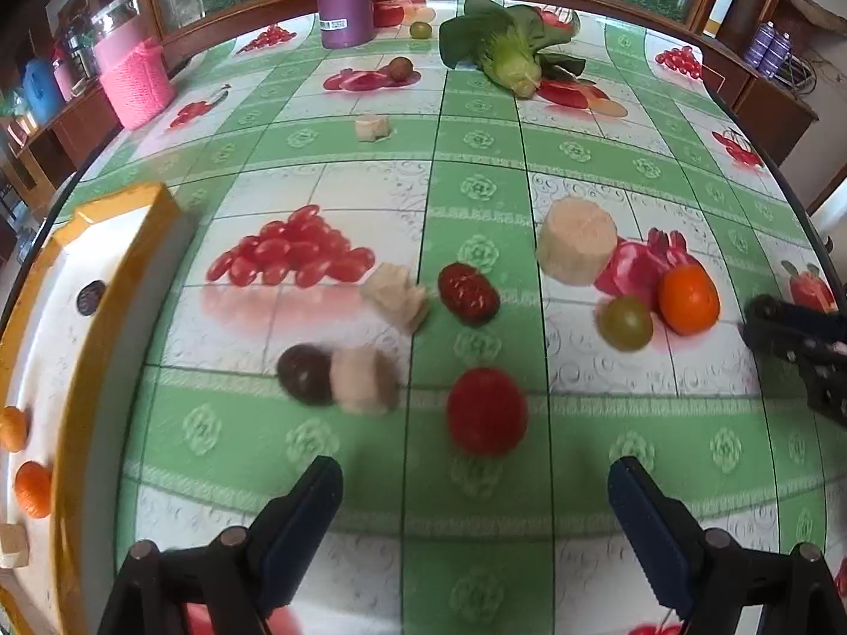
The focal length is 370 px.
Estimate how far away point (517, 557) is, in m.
0.126
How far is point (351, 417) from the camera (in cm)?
14.1
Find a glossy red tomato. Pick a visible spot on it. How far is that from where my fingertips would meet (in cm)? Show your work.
Where the fingertips would meet: pixel (473, 454), depth ≈ 13.1 cm
Glossy red tomato: pixel (487, 412), depth ≈ 12.4 cm
Ahead = object depth − fingertip depth = 12.4 − 13.1 = -0.7 cm
Right of the fingertips ≈ 0.5 cm
Down from the fingertips ≈ -1.7 cm
Distance = √(ahead² + right² + down²) = √((-0.7)² + 0.5² + (-1.7)²) = 1.9 cm
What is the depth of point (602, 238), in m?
0.155
